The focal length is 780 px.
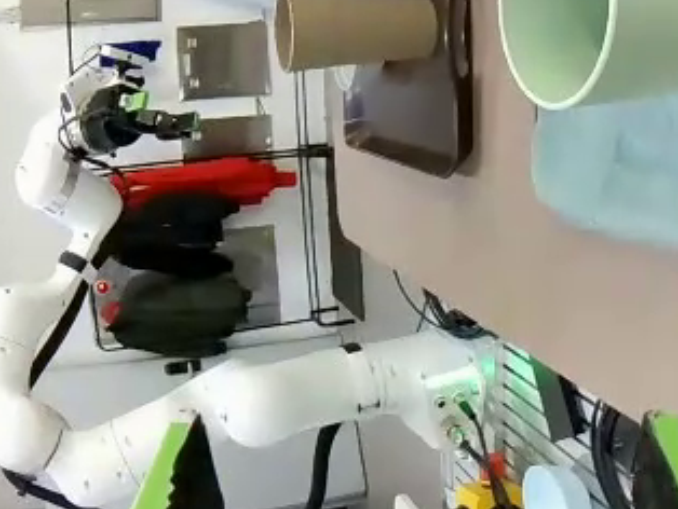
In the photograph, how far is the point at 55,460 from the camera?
1.012 metres

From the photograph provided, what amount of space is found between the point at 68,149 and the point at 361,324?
11.013ft

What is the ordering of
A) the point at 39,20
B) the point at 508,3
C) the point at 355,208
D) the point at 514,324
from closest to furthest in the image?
the point at 508,3, the point at 514,324, the point at 355,208, the point at 39,20

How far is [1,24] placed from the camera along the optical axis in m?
3.986

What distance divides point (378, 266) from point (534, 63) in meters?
3.677

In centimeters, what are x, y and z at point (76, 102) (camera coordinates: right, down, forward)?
(-39.0, -21.9, 110.0)

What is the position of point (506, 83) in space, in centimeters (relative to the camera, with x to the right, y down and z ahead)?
(14.6, -15.1, 66.7)

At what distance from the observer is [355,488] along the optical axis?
480.0cm

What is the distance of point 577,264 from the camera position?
23.34 inches

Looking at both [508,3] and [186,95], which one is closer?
[508,3]

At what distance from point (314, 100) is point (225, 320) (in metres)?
1.366

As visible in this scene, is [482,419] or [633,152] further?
[482,419]

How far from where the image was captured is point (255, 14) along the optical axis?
433.1cm

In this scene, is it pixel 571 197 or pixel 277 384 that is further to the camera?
pixel 277 384

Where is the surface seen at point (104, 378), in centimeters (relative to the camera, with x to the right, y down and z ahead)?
(-139.0, 73.7, 447.1)

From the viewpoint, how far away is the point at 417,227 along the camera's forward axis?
3.046 feet

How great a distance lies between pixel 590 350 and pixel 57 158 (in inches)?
33.31

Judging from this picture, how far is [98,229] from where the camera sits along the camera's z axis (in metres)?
1.184

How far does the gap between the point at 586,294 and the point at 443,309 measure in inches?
22.62

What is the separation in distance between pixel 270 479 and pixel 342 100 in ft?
12.816

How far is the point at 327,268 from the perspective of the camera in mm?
4766

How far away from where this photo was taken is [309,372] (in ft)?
3.572

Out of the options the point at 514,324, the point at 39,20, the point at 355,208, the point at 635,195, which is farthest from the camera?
the point at 39,20
